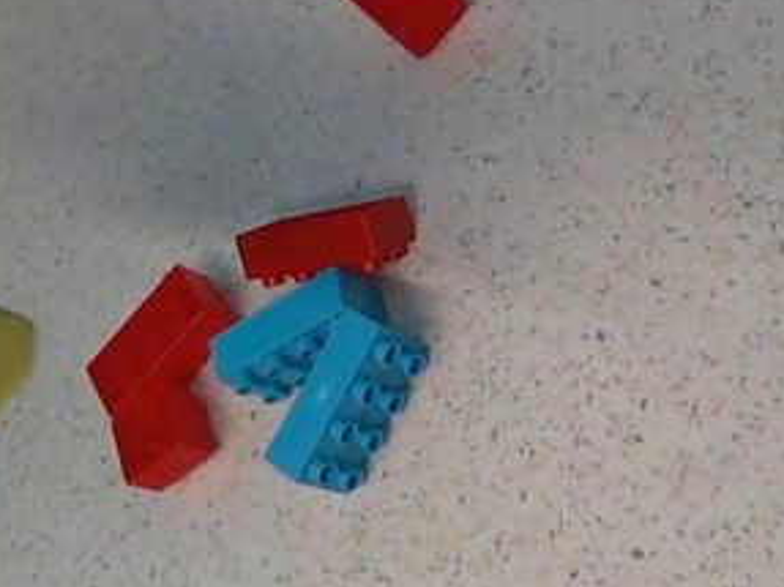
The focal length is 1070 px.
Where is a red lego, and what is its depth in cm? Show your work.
Pixel: (361, 238)
Opposite edges: (240, 261), (415, 228)
Size in the image = sqrt((415 - 240)**2 + (261 - 228)**2) = 178 px
Actual size ~ 7.1 cm
Distance from the camera = focal length * actual size / size in the image = 1070 * 7.1 / 178 = 42.7 cm
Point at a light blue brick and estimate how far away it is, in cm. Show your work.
Pixel: (263, 356)
Opposite edges: (227, 384), (369, 282)
Size in the image = sqrt((369 - 227)**2 + (384 - 282)**2) = 175 px
Actual size ~ 6.8 cm
Distance from the camera = focal length * actual size / size in the image = 1070 * 6.8 / 175 = 41.6 cm
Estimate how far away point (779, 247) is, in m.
0.350
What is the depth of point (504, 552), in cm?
36.3
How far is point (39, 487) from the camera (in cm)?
48.8
